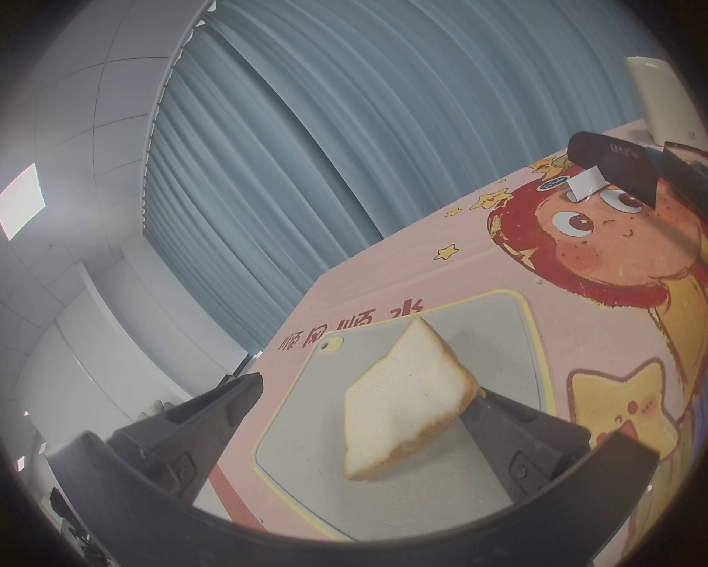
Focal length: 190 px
What is the depth value of the surface at 230,318?
(a) 2.41 meters
(b) 1.51 meters
(a)
Distance, the surface at 272,440 to the surface at 267,336?
(a) 1.53 meters
(b) 2.39 meters
(b)
Compute the depth of the surface at 212,151 in camera coordinates.
(a) 0.99 meters
(b) 2.01 meters
(a)
how far is the surface at 183,315 from the surface at 280,222 in real life
(a) 2.64 meters
(b) 5.00 meters
(a)
Please report the distance between the lens and the surface at 183,315.
(a) 10.18 meters
(b) 2.38 meters
(c) 4.92 meters
(b)
How far from the camera would you say the surface at 272,440 is?
(a) 0.34 meters
(b) 0.16 meters
(c) 0.08 meters
(b)
Which of these is closer to the viewer: the surface at 267,336 or the surface at 225,340?
(a) the surface at 267,336
(b) the surface at 225,340
(a)
